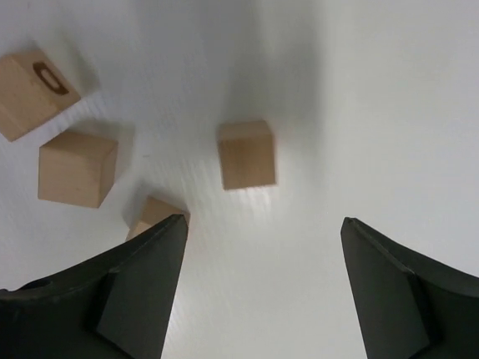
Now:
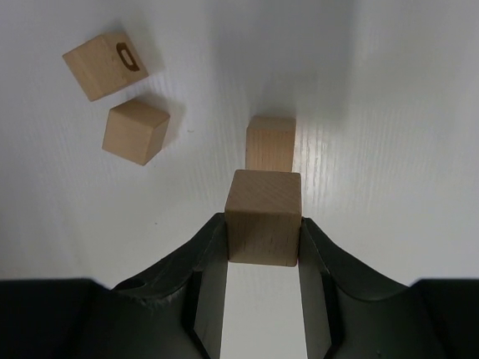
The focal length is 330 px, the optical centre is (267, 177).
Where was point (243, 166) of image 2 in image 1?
[219, 186]
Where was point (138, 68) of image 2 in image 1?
[66, 91]
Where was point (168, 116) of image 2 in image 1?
[116, 143]
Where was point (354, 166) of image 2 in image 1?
[339, 160]
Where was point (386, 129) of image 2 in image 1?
[367, 114]
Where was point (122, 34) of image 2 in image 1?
[36, 51]
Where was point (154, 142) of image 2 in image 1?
[106, 177]
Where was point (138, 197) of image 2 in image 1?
[95, 246]
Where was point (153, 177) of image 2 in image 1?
[111, 218]
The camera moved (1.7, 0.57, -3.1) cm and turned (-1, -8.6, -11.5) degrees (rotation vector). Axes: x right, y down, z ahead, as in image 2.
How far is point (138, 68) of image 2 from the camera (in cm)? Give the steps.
Match in image 1: (66, 91)
Lens distortion: small
Corrected for the turn = (66, 91) rotated by (1, 8.6, 11.5) degrees = (147, 60)
Disparity in x = 147 - 138 = 9 px, too small to triangulate
Estimated depth ≈ 20.9 cm
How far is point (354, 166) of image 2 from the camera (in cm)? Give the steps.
Match in image 1: (339, 160)
Lens distortion: small
Corrected for the turn = (339, 160) rotated by (1, 8.6, 11.5) degrees = (395, 174)
Disparity in x = 395 - 354 = 41 px
Pixels from centre = 395 - 267 = 128 px
Depth = (focal length × move right - pixels from centre × move ahead) / disparity = (330 × 1.7 - 128 × (-3.1)) / 41 = (561 - (-396.8)) / 41 = 957.8 / 41 = 23.4 cm
